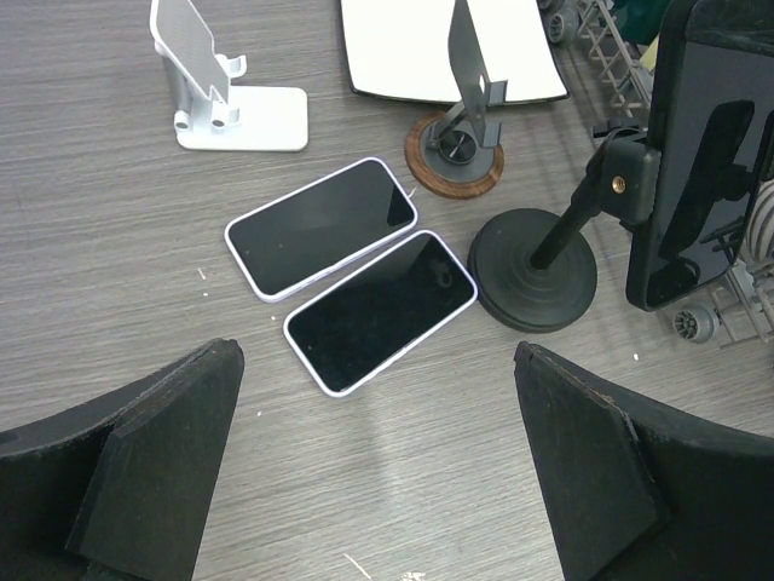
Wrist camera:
(1) From the camera's point of view, which way should the gripper move to get away from the phone at (329, 223), right or left?
Solution: right
(2) Should I tell a person facing the camera to turn to their right from the phone at (329, 223) to find the wooden disc at (457, 190)?
Solution: no
